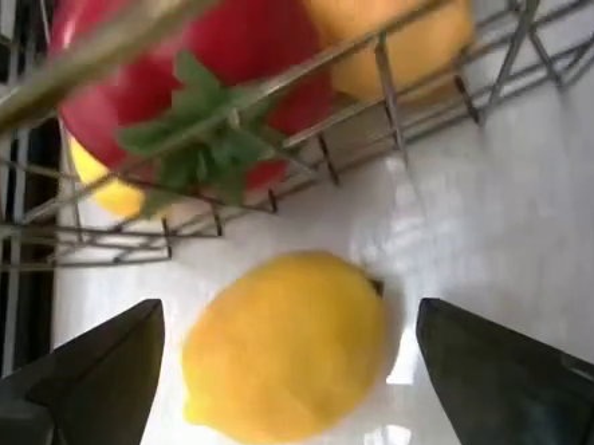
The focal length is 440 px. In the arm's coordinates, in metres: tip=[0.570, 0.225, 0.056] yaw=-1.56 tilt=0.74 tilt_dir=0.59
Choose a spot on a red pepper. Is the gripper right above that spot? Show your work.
Red pepper: pixel (251, 38)
Going straight down, the gripper lands at: (295, 322)
Gap right in the image ≈ 0.008 m (measured in the arm's xy plane; from this camera angle, the point appears left of the landing spot)
Gap up in the image ≈ 0.054 m
Image right, in the arm's axes = (cos(yaw), sin(yaw)) = (cos(-1.56), sin(-1.56)) = (0.011, -1.000)
Image up, in the arm's axes = (-sin(yaw), cos(yaw)) = (1.000, 0.011)
Move = gap right · image right + gap up · image up = 0.008 · (0.011, -1.000) + 0.054 · (1.000, 0.011) = (0.054, -0.007) m
Target = tip + move = (0.570, 0.225) + (0.054, -0.007) = (0.624, 0.218) m
Length of the move = √(0.054² + (-0.007)²) = 0.054 m
Lined up (within 0.02 m)? 0.054 ≥ 0.02, so no
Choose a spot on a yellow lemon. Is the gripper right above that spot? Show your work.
Yellow lemon: pixel (120, 199)
Going straight down, the gripper lands at: (295, 322)
Gap right in the image ≈ -0.064 m
Gap up in the image ≈ 0.045 m
Image right, in the arm's axes = (cos(yaw), sin(yaw)) = (cos(-1.56), sin(-1.56)) = (0.011, -1.000)
Image up, in the arm's axes = (-sin(yaw), cos(yaw)) = (1.000, 0.011)
Move = gap right · image right + gap up · image up = -0.064 · (0.011, -1.000) + 0.045 · (1.000, 0.011) = (0.044, 0.064) m
Target = tip + move = (0.570, 0.225) + (0.044, 0.064) = (0.614, 0.289) m
Length of the move = √(0.044² + 0.064²) = 0.078 m
Lined up (within 0.02 m)? 0.078 ≥ 0.02, so no
